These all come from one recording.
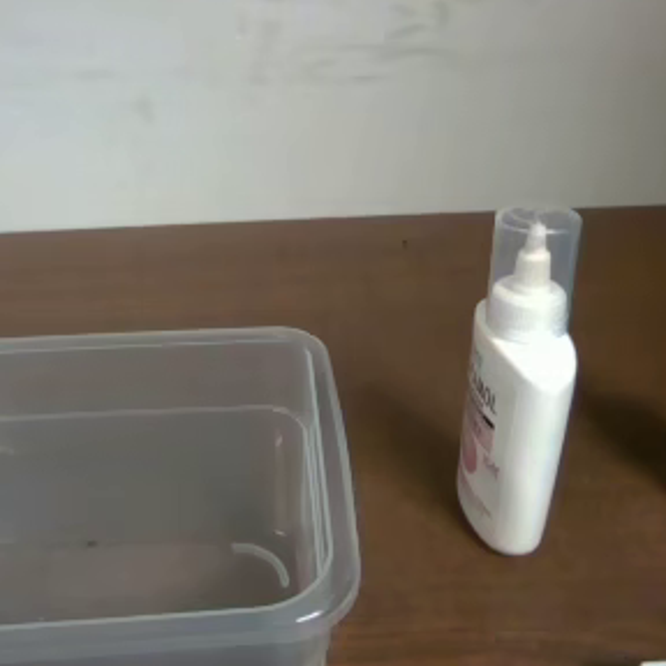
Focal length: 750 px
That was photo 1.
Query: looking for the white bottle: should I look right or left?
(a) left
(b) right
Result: (b) right
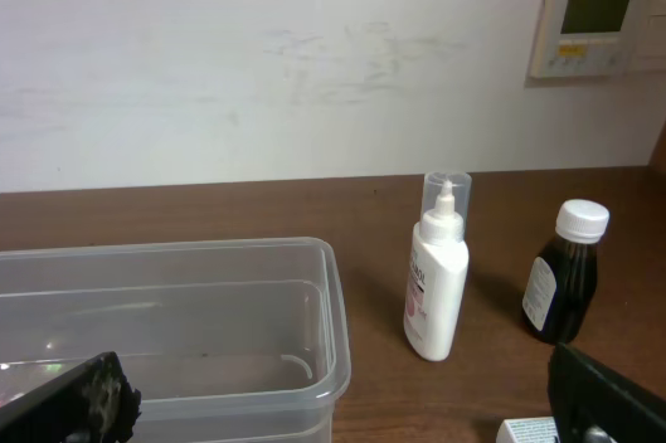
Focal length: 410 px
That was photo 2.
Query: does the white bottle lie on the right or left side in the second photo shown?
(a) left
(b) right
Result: (b) right
